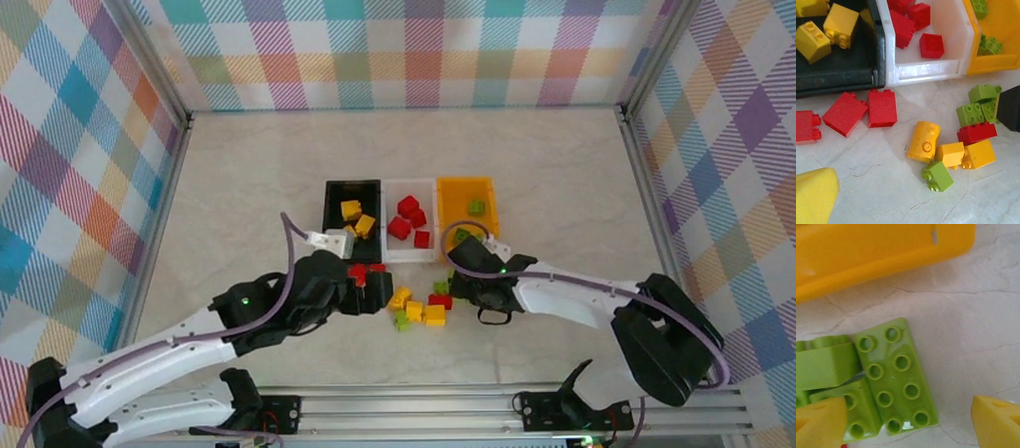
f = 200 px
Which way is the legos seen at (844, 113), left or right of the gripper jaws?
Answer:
left
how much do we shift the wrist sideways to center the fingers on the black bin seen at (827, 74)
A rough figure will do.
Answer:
5 inches left
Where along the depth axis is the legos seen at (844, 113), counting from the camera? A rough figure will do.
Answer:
9 inches
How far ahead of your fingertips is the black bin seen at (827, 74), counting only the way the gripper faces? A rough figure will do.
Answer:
5 inches
